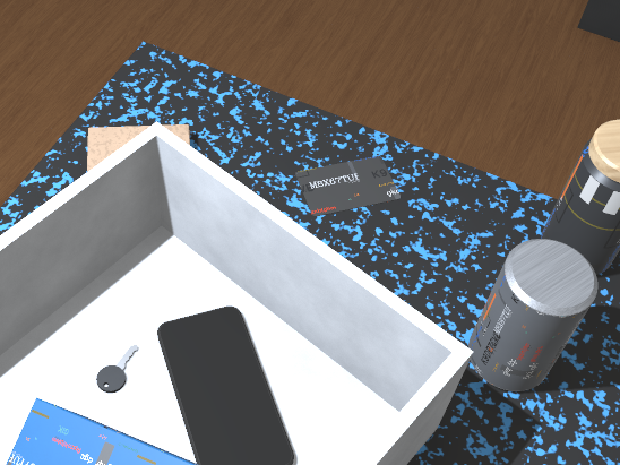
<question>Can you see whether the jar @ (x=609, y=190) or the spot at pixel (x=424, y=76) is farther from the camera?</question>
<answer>the spot at pixel (x=424, y=76)</answer>
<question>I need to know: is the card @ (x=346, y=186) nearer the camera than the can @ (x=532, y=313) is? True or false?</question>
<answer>false</answer>
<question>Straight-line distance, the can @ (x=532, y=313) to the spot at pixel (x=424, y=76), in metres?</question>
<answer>1.741 m</answer>
